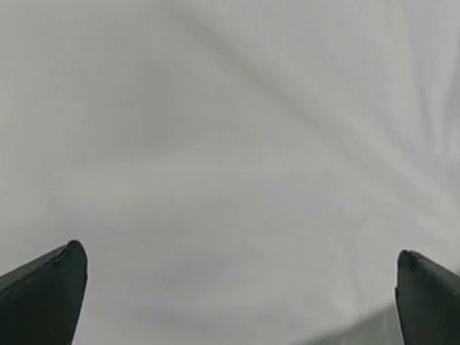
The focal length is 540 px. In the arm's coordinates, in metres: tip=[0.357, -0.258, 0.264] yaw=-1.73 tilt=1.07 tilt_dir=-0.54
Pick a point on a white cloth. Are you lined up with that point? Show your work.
White cloth: pixel (205, 64)
Spot straight below the gripper: (43, 241)
Offset right in the image ≈ 0.115 m
Offset up in the image ≈ 0.139 m
Image right, in the arm's axes = (cos(yaw), sin(yaw)) = (cos(-1.73), sin(-1.73)) = (-0.159, -0.987)
Image up, in the arm's axes = (-sin(yaw), cos(yaw)) = (0.987, -0.159)
Move = offset right × image right + offset up × image up = 0.115 × (-0.159, -0.987) + 0.139 × (0.987, -0.159) = (0.119, -0.136) m
New position = tip + move = (0.357, -0.258) + (0.119, -0.136) = (0.476, -0.394) m
Distance to move = √(0.119² + (-0.136)²) = 0.181 m
Lined up (within 0.02 m)? 0.181 ≥ 0.02, so no
